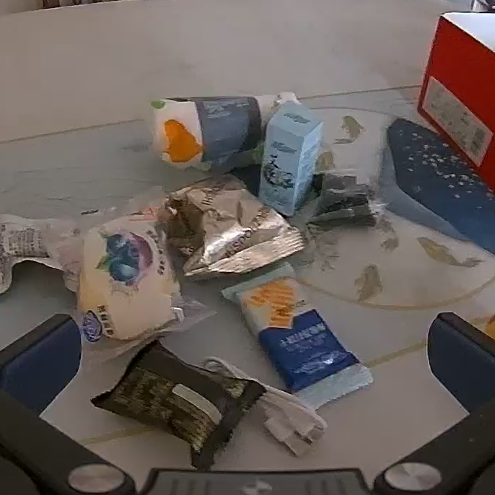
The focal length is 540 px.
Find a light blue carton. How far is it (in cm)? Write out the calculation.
Position in the image: (294, 130)
Opposite edges: (263, 153), (314, 164)
Apparent size = √((314 − 263)² + (164 − 153)²) = 52 px
Real size ≈ 3.8 cm
Distance = focal length × real size ÷ apparent size = 540 × 3.8 ÷ 52 = 39.5 cm
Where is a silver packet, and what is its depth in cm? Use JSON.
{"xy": [222, 228], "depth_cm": 33.1}
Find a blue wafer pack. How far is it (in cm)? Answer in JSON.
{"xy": [314, 365], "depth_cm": 28.9}
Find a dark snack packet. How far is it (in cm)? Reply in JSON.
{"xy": [198, 404], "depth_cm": 24.7}
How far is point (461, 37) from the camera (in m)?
0.45
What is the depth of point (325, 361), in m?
0.29
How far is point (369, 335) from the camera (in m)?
0.32
